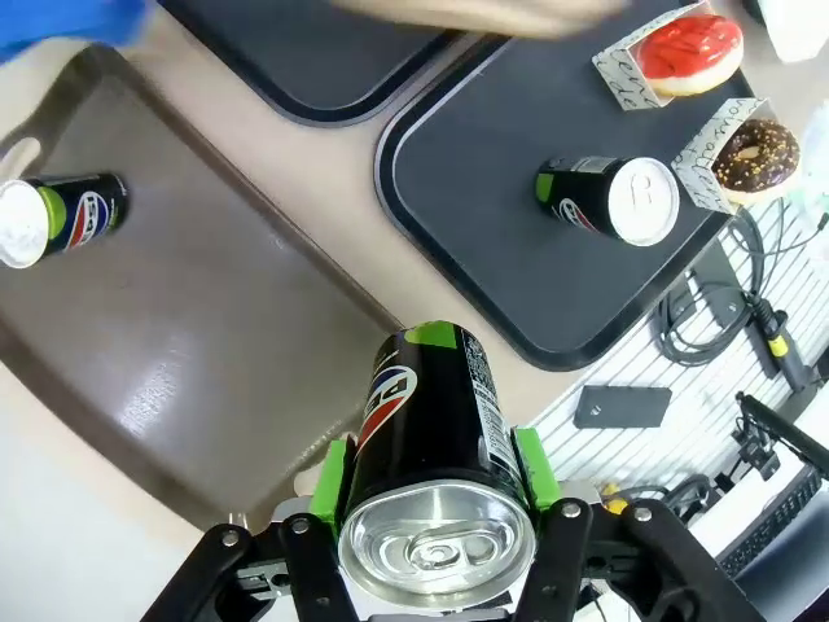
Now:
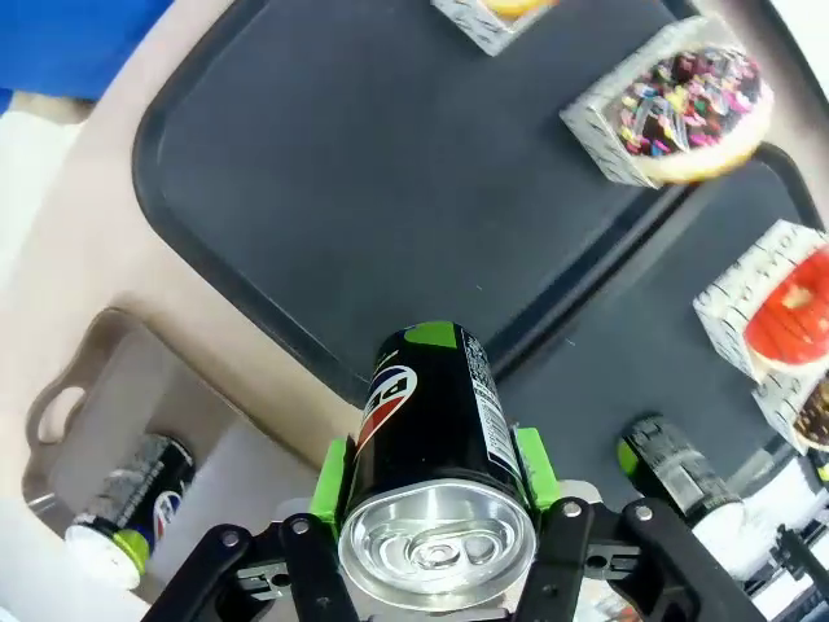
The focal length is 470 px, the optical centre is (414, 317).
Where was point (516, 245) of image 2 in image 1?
out of view
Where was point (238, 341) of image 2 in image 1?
[189, 71]
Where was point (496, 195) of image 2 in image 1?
out of view
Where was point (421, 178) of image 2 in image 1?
out of view
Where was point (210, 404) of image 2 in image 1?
[153, 136]
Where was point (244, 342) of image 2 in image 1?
[193, 72]
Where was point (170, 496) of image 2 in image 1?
[98, 199]
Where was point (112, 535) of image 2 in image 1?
[37, 187]
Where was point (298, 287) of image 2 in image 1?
[246, 19]
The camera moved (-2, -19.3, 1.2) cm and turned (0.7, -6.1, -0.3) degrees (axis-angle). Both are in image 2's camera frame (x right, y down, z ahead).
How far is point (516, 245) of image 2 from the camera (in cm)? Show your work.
In image 1: out of view, so can't triangulate
Depth ≈ 27.2 cm
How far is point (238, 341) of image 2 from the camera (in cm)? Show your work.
In image 1: (189, 71)
Lens distortion: too large to triangulate
Depth ≈ 28.9 cm
